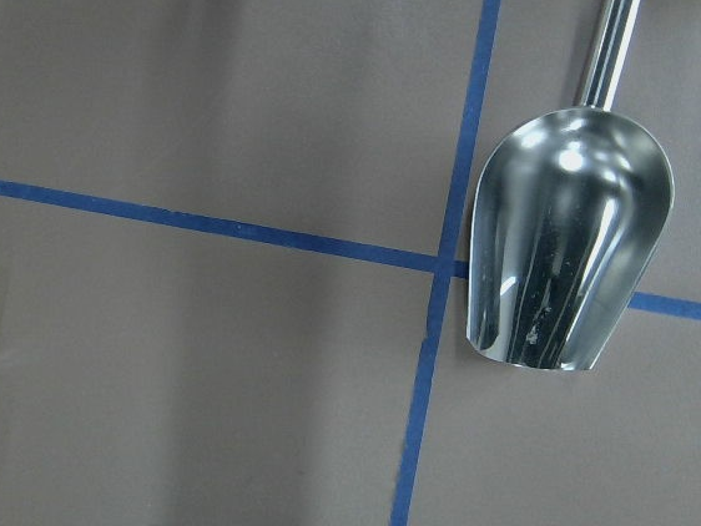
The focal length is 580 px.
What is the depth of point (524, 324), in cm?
32.0
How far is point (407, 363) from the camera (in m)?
0.346
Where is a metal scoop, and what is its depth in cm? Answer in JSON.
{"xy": [574, 195], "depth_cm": 30.1}
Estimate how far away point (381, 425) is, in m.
0.347
